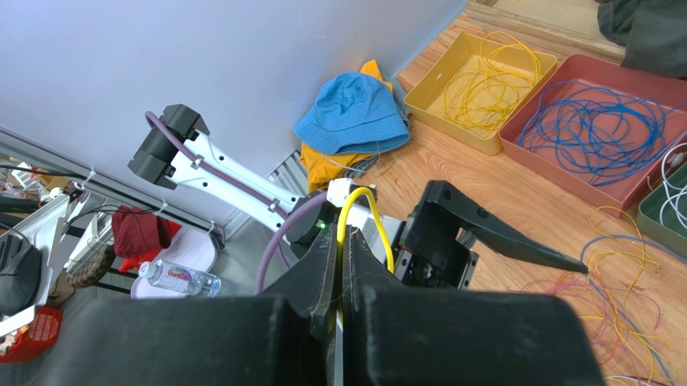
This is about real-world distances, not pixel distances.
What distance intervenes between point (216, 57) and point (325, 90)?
0.235 metres

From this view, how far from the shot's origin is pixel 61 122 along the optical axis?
23.85 inches

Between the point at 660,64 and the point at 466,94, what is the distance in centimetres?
30.7

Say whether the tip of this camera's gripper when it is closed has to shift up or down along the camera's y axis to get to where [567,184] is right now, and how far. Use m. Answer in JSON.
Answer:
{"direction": "up", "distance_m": 0.028}

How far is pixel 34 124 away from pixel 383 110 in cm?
61.9

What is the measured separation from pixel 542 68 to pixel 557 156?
6.61 inches

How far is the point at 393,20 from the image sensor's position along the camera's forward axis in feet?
2.588

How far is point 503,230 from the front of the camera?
0.869ft

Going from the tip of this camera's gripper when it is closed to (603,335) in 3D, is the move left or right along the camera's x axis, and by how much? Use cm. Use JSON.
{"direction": "right", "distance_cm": 33.3}

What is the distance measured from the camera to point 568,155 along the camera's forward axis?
1.779 ft

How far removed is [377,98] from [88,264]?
1433 mm

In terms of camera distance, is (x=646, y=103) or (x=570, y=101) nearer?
(x=646, y=103)

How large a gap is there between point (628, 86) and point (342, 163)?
1.607ft

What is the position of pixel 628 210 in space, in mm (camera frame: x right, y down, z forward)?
(385, 26, 456)

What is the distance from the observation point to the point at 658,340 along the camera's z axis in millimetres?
405

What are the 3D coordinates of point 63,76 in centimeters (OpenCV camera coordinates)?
(-45.5, -19.1, 56.6)

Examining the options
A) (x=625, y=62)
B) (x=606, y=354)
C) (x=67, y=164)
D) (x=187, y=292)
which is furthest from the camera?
(x=187, y=292)

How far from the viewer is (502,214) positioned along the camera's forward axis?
55.9cm

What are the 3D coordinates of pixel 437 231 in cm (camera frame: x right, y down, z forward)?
(8.0, 3.2, 28.2)

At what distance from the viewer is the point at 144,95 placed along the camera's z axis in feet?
2.118

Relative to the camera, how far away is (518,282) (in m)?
0.506

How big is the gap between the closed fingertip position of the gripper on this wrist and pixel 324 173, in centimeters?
60.4

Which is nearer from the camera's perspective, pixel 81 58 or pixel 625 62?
pixel 625 62

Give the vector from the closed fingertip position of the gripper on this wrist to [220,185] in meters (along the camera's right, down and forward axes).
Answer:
(-0.130, -0.024, 0.234)

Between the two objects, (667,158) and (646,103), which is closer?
(667,158)

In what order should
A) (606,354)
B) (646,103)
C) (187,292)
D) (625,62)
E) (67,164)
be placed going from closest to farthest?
(606,354), (625,62), (646,103), (67,164), (187,292)

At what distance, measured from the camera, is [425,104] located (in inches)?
28.29
